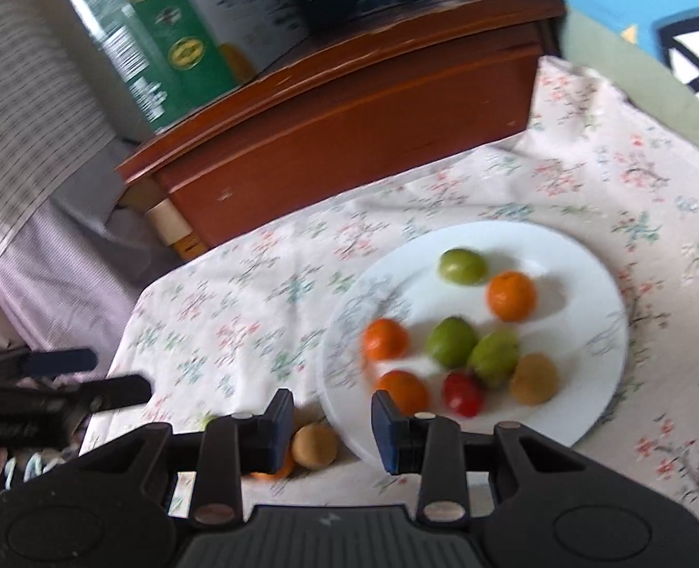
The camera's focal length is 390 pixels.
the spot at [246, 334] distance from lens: 347 mm
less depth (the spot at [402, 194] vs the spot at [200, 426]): The spot at [200, 426]
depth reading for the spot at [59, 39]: 522 mm
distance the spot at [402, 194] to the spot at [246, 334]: 212 mm
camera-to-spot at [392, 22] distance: 296 mm
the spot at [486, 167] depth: 361 mm
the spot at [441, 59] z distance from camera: 315 mm
